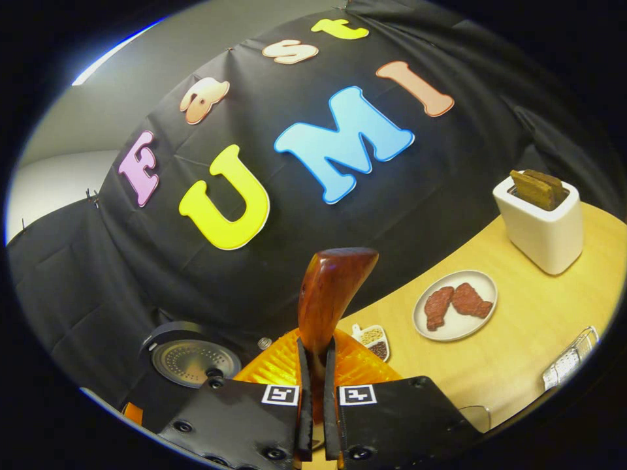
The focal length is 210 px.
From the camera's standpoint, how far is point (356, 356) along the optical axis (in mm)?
93

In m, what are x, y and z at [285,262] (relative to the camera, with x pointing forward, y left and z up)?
(0.720, 0.096, -0.107)

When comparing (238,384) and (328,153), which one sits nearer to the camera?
(238,384)

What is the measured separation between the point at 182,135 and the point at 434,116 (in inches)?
39.49

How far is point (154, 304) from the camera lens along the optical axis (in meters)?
0.772

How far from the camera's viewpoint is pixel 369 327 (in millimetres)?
547

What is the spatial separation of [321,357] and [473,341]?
0.404 m

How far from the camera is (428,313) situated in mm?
422

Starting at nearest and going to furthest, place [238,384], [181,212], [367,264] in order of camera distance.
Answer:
[238,384] < [367,264] < [181,212]

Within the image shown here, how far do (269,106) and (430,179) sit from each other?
0.640 meters

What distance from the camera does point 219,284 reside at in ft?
2.454

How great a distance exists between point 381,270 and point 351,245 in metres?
0.154

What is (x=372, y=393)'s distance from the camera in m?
0.056

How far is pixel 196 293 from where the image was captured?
761 millimetres

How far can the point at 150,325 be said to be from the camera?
0.671 metres

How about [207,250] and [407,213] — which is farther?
[207,250]

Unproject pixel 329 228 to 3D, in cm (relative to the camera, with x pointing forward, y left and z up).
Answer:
(68.6, -5.2, 2.5)

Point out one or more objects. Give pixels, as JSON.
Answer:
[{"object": "white boxy holder", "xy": [541, 218]}]
